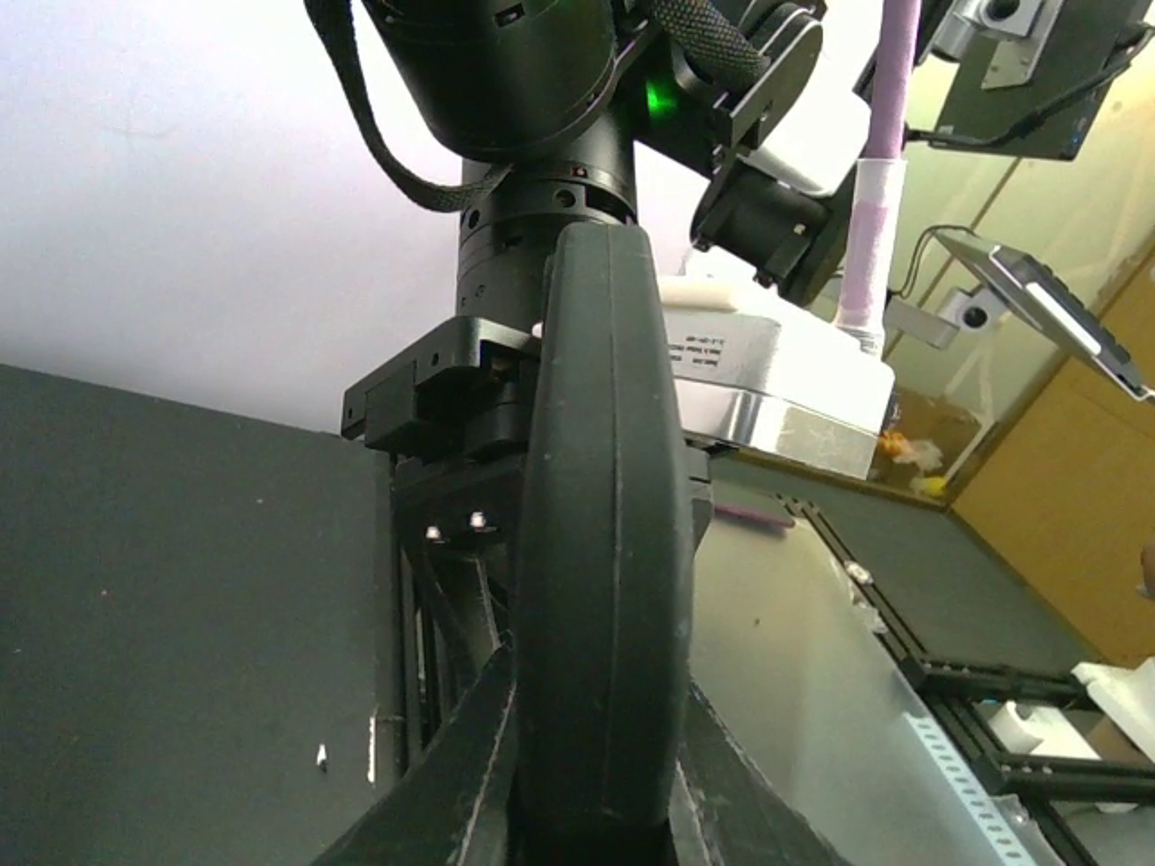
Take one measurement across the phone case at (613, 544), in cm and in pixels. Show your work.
True span ≈ 1.4 cm
Endpoints: (518, 539), (691, 549)
Span in the image = sqrt((691 - 518)^2 + (549 - 539)^2) = 173 px
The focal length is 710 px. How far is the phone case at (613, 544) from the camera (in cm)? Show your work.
Depth = focal length * true span / span in the image = 710 * 1.4 / 173 = 5.7 cm
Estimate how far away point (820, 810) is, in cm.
52.7
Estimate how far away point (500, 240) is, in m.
0.200
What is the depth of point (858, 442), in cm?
13.5
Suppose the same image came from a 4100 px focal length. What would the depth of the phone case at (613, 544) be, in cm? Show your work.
Depth = focal length * true span / span in the image = 4100 * 1.4 / 173 = 33.2 cm
